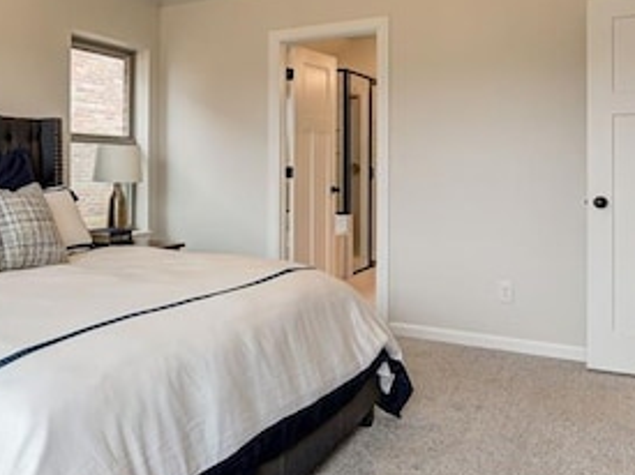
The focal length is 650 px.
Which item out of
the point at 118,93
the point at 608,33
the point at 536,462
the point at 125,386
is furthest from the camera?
the point at 118,93

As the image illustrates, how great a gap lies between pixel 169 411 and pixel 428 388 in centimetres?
222

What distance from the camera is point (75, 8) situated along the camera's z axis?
4.14 m

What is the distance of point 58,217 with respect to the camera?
3.10 meters

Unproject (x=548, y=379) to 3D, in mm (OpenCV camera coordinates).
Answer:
(1155, 729, 3831)

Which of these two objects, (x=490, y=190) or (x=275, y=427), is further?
(x=490, y=190)

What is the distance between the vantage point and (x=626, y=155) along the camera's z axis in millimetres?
3912

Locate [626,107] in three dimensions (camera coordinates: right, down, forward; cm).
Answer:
(161, -72, 388)

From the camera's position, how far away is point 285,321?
2193 millimetres

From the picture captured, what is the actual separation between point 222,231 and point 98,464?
376 centimetres

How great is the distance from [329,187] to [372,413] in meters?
3.04

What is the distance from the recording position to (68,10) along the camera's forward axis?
161 inches

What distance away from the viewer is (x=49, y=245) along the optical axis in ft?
8.77

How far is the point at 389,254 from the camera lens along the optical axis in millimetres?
4563

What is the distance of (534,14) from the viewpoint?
416 centimetres

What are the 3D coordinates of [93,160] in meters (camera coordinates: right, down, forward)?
(-1.63, -0.56, 4.47)

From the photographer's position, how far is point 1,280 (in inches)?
88.9

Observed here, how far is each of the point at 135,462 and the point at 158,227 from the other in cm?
391

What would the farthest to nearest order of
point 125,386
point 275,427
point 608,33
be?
point 608,33 → point 275,427 → point 125,386

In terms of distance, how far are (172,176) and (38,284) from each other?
299 cm

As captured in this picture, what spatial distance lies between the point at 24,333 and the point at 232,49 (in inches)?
147

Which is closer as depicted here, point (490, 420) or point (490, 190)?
point (490, 420)

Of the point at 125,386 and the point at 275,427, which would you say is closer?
the point at 125,386
